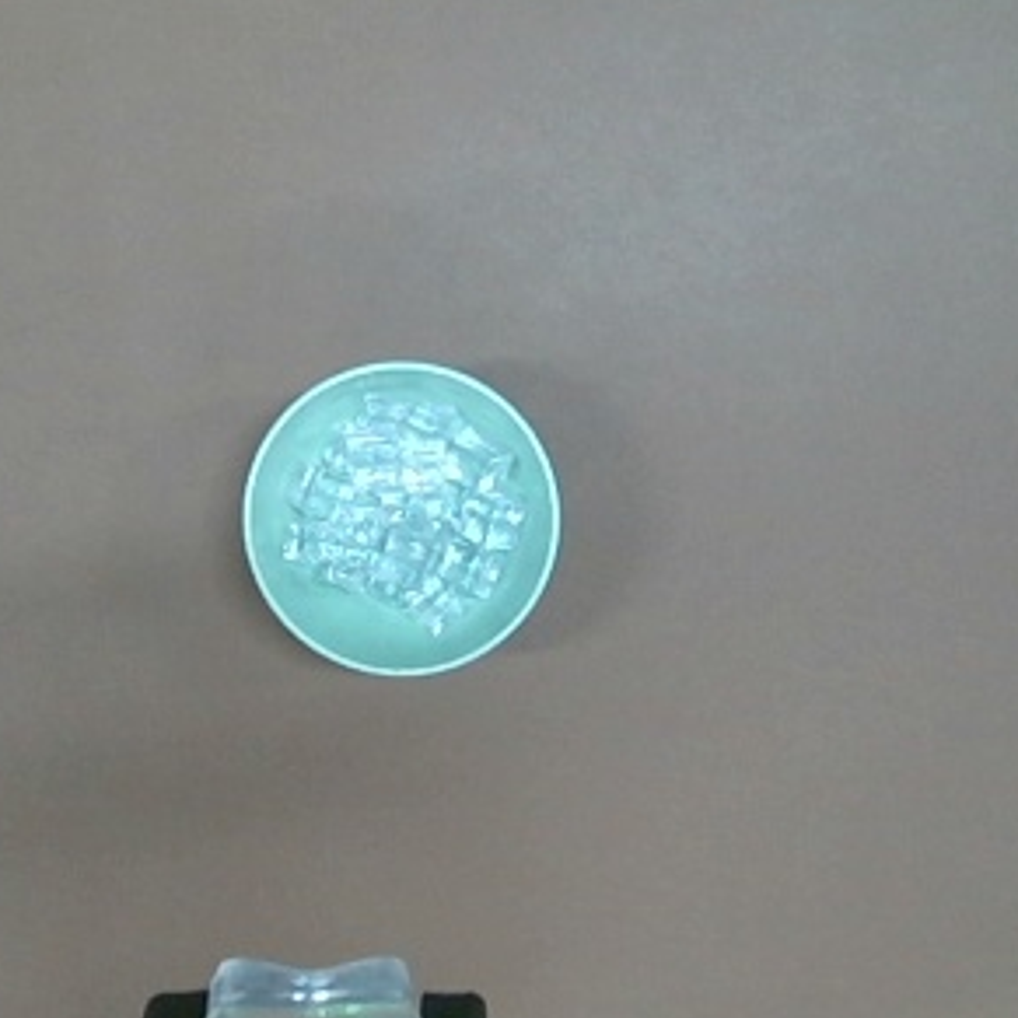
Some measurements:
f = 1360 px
### Not the length, the width: how wide is the bowl seen at (344, 624)? (Unit: mm) No need to be exact.
Roughly 135 mm

